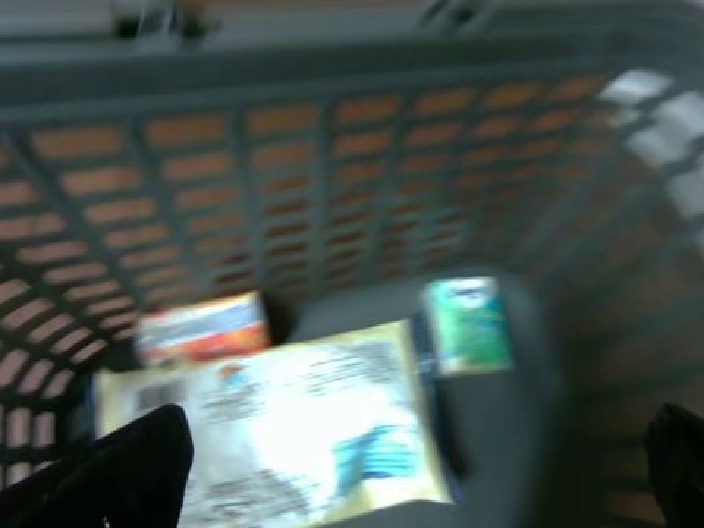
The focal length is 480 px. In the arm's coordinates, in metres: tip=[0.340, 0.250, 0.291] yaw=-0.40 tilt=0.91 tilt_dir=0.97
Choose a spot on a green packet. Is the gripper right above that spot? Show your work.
Green packet: pixel (462, 299)
Spot straight below the gripper: (321, 467)
Gap right in the image ≈ 0.100 m
Gap up in the image ≈ 0.124 m
Image right, in the arm's axes = (cos(yaw), sin(yaw)) = (cos(-0.40), sin(-0.40)) = (0.921, -0.389)
Image up, in the arm's axes = (-sin(yaw), cos(yaw)) = (0.389, 0.921)
Move = gap right × image right + gap up × image up = 0.100 × (0.921, -0.389) + 0.124 × (0.389, 0.921) = (0.140, 0.075) m
New position = tip + move = (0.340, 0.250) + (0.140, 0.075) = (0.480, 0.325) m
Distance to move = √(0.140² + 0.075²) = 0.159 m
Lined up (within 0.02 m)? 0.159 ≥ 0.02, so no
